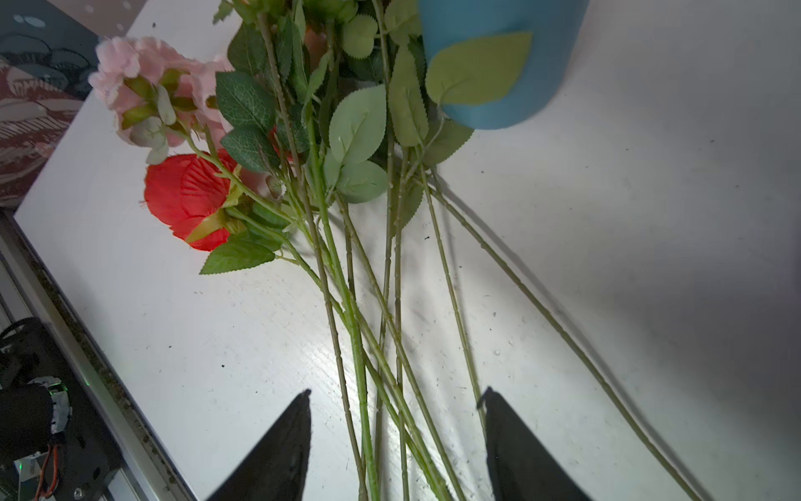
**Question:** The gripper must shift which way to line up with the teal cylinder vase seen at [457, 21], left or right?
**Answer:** Right, no doubt.

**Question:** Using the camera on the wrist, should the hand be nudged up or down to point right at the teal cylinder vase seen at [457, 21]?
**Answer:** It's up.

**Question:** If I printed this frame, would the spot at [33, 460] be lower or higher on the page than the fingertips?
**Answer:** In the frame, the spot at [33, 460] appears lower than the fingertips.

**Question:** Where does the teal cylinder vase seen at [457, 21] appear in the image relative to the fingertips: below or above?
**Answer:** In the image, the teal cylinder vase seen at [457, 21] is above the fingertips.

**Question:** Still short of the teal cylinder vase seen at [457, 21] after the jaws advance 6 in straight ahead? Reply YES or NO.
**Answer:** NO

